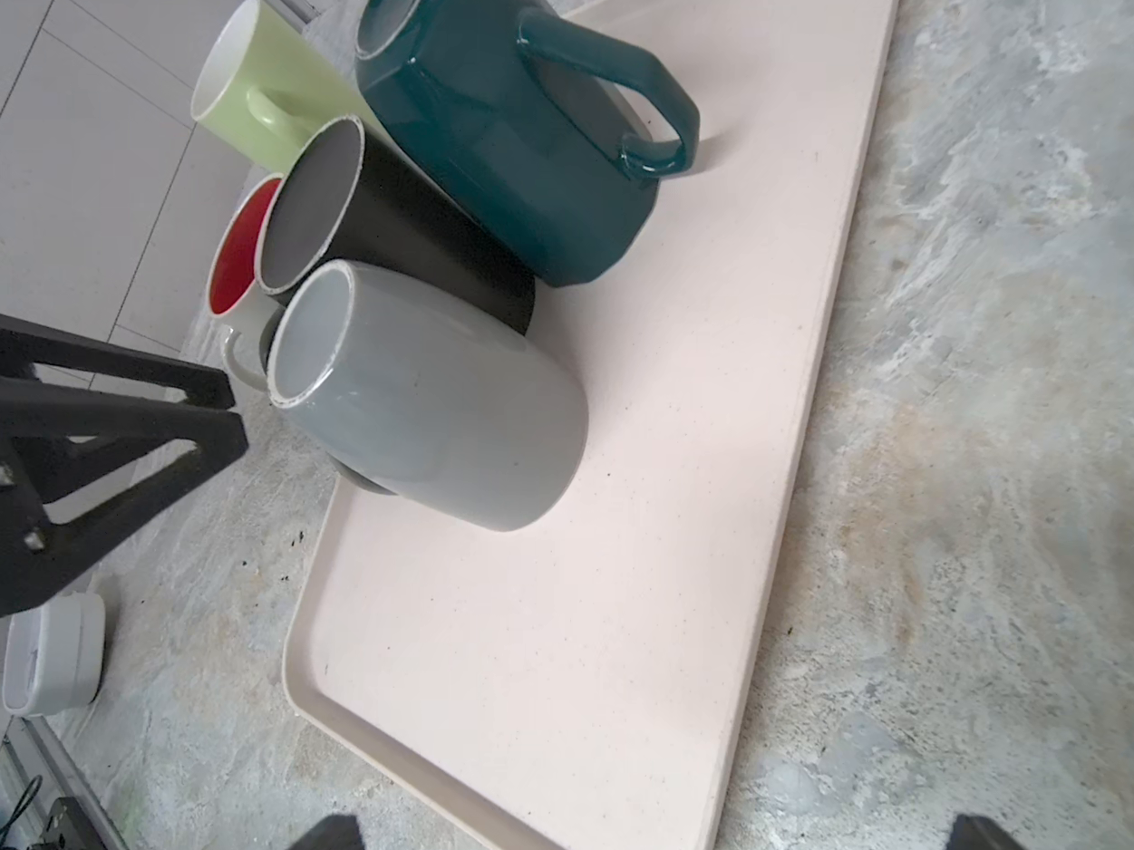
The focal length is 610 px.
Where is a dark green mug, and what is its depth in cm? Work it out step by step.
Pixel: (478, 73)
Edge pixels: (444, 190), (570, 23)
Apparent size = √((570 − 444)² + (190 − 23)²) = 209 px
True size ≈ 7.9 cm
Distance from the camera = focal length × true size ÷ apparent size = 610 × 7.9 ÷ 209 = 23.1 cm
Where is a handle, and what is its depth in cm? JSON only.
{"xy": [550, 40], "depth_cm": 22.2}
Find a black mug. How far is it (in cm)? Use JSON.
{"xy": [357, 209], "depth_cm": 24.7}
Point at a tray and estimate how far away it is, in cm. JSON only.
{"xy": [532, 667], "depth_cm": 25.6}
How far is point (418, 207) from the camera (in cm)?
26.5
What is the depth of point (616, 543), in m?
0.249
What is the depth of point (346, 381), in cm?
21.5
